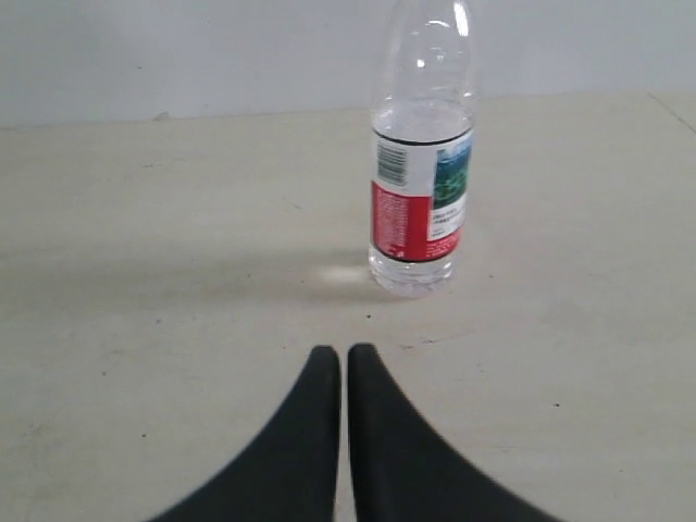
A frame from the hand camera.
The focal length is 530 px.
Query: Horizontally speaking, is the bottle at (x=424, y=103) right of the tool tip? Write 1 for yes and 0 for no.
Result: 1
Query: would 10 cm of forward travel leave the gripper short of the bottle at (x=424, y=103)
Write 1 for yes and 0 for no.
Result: 1
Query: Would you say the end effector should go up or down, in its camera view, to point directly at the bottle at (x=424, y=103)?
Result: Up, in the camera frame.
